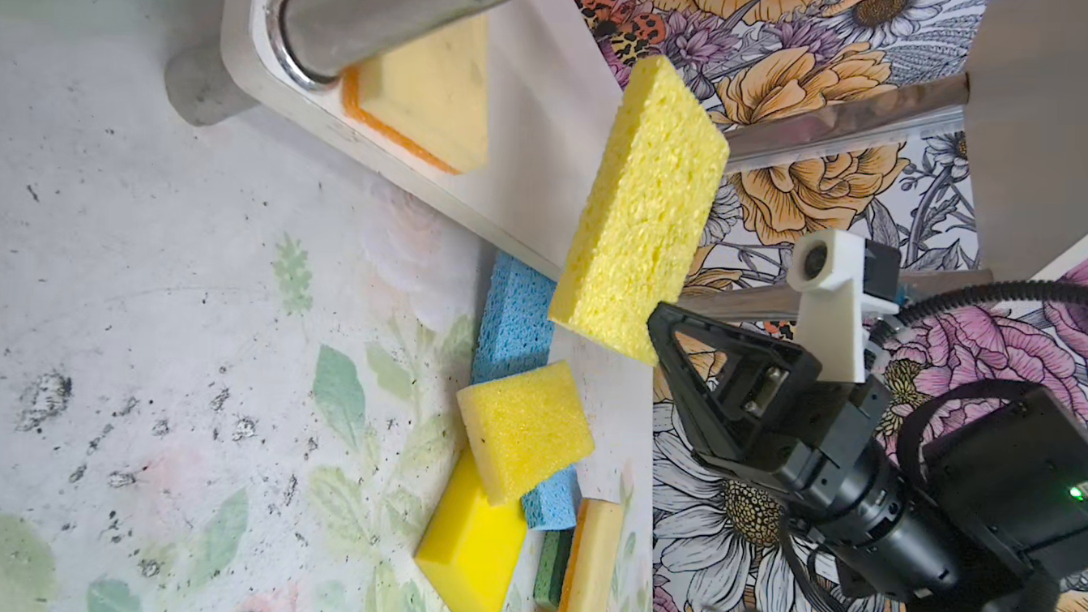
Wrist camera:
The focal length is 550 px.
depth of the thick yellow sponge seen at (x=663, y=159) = 0.258 metres
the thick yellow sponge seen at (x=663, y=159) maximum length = 0.120 metres
